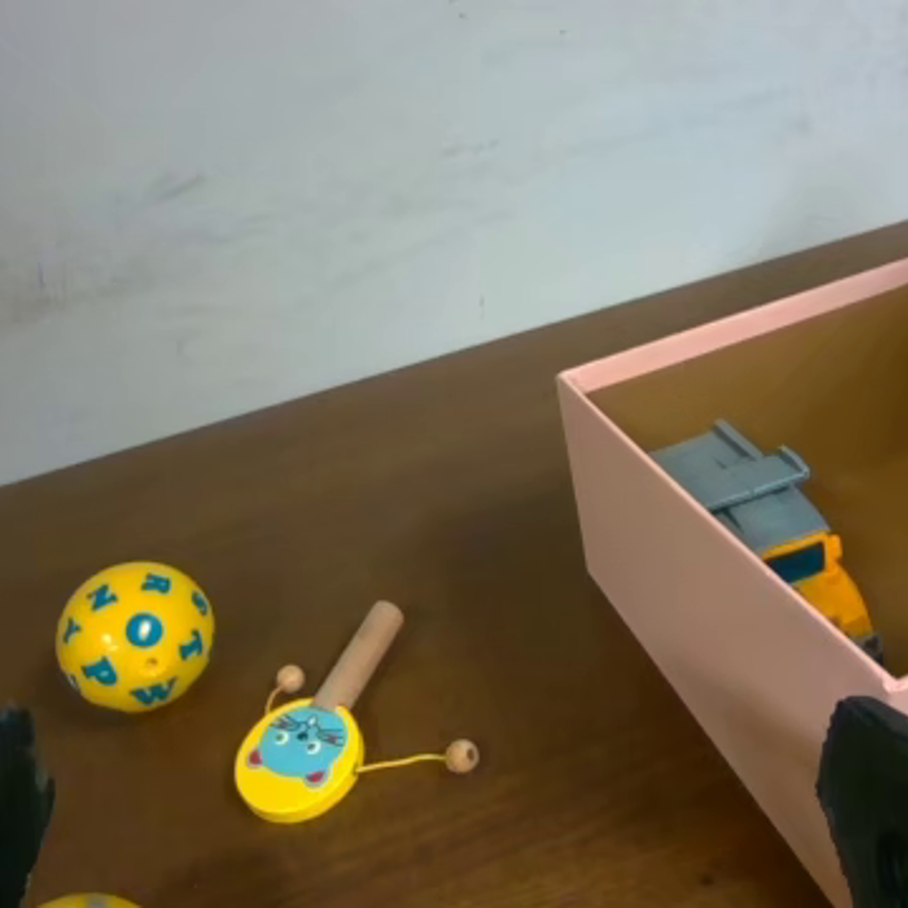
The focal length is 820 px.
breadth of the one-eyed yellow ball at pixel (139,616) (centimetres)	6
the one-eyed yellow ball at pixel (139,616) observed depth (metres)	0.33
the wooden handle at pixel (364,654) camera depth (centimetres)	35
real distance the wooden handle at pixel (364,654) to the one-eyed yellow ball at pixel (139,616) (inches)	4
